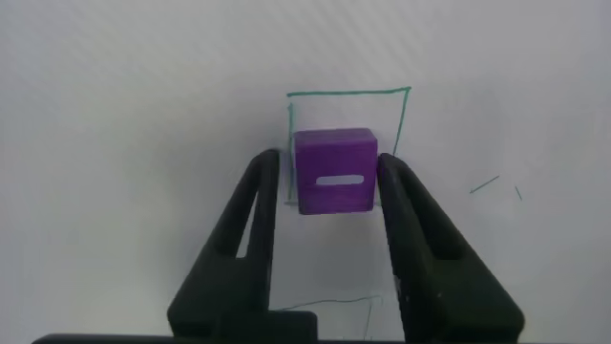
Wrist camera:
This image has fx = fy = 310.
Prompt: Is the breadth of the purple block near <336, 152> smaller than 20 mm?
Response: No

